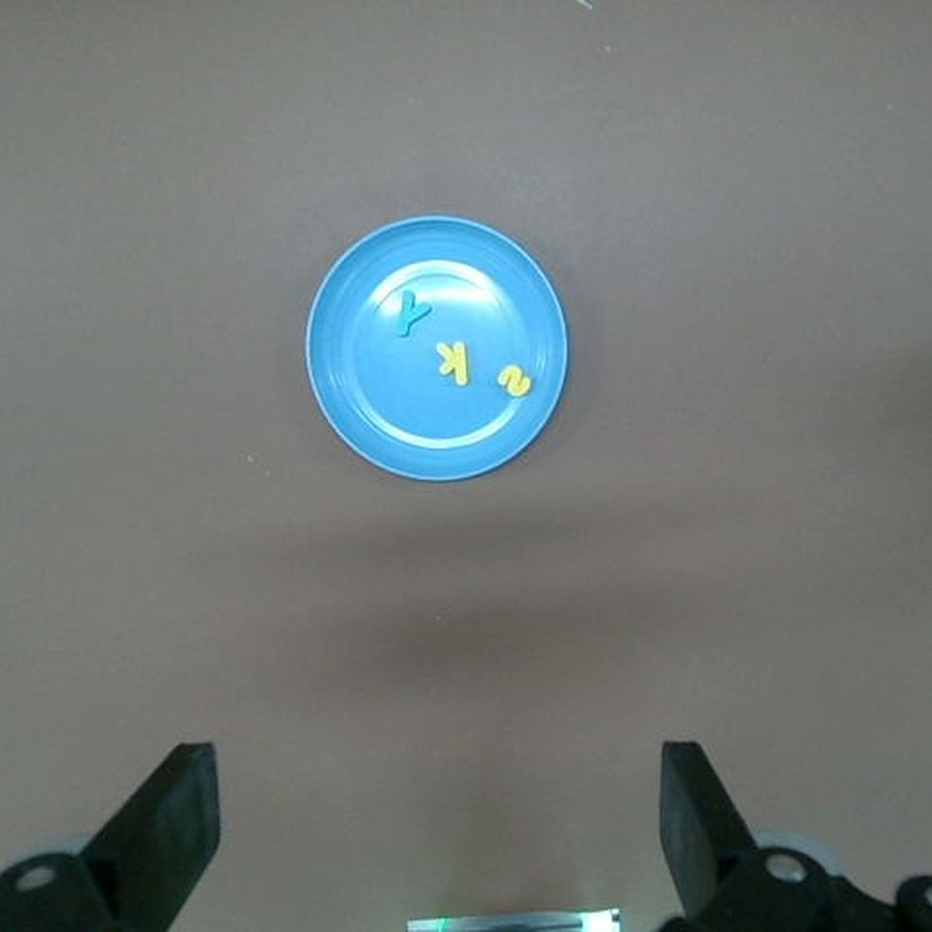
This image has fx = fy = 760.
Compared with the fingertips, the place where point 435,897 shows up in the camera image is lower.
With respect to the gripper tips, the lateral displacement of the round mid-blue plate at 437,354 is 3.1 centimeters to the left.
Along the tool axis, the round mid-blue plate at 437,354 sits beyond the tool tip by 43.3 centimeters.
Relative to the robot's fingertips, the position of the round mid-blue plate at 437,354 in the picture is higher.
